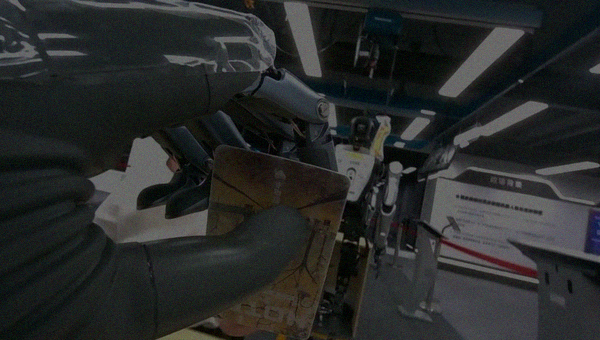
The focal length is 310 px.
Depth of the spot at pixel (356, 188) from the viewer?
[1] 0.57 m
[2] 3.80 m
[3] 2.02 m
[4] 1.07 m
[3] 2.02 m
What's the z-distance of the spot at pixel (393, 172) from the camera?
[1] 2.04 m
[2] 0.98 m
[1] 2.04 m
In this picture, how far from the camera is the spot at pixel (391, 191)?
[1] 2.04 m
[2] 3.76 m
[1] 2.04 m
